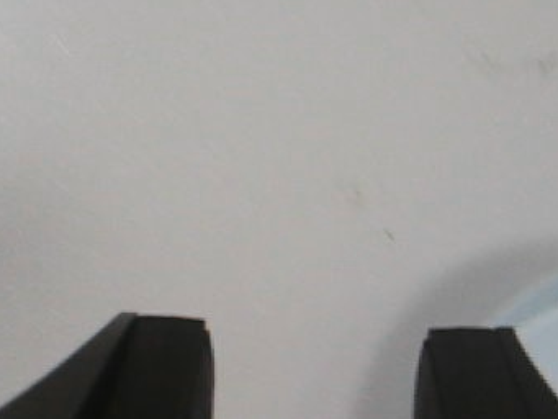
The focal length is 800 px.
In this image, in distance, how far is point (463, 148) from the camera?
0.291 meters

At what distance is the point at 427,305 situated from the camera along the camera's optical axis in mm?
278

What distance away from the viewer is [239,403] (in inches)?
10.30

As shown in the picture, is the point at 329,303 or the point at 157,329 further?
the point at 329,303

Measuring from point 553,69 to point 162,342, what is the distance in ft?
0.787

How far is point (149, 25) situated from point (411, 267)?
4.83 inches

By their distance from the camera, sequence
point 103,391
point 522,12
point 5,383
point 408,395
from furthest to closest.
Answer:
point 522,12
point 408,395
point 5,383
point 103,391

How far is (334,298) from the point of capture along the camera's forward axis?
0.272 meters

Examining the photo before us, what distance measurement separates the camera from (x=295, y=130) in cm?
28.0

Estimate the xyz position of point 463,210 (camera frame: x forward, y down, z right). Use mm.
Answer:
(286, 0, 67)

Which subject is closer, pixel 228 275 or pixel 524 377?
pixel 524 377

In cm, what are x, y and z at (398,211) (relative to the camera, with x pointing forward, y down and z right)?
(28.2, 0.1, 4.2)

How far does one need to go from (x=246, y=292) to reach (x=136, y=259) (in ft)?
0.122

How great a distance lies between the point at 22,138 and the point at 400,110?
0.423 feet

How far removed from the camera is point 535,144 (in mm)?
296

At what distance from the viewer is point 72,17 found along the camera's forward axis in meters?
0.272

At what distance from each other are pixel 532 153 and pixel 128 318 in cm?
21.6

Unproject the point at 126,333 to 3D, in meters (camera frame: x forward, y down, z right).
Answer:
(0.110, 0.017, -0.020)

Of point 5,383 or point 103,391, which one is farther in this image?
point 5,383

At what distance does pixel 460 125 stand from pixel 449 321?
0.237ft

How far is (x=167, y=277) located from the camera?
0.264m

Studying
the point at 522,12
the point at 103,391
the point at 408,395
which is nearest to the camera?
the point at 103,391

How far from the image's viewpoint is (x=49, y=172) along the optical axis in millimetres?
262
